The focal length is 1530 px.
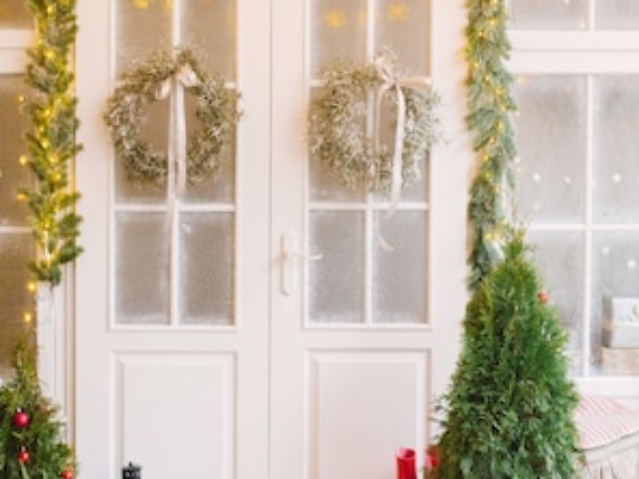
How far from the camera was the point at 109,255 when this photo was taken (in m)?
5.69

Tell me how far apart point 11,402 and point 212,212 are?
104 centimetres

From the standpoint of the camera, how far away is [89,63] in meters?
5.65

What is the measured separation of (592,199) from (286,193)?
1.16 m

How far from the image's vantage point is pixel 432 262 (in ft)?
18.9

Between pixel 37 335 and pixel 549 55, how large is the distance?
218 cm

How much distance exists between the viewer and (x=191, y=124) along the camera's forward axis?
565 centimetres

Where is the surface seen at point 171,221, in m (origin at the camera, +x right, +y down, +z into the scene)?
(-0.55, -0.07, 5.65)

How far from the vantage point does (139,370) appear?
18.7 ft

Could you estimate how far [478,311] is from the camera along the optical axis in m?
5.29

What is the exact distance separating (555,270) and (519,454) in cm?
97

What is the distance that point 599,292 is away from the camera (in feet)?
19.2

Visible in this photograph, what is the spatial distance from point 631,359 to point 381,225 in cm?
108

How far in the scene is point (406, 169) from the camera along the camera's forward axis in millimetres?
5658

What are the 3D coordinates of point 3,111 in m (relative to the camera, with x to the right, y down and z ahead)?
(-1.18, -0.48, 5.68)

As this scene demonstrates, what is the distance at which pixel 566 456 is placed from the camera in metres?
5.17

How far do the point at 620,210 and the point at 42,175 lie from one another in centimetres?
218

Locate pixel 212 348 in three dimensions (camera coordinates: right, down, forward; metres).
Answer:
(-0.40, 0.41, 5.73)
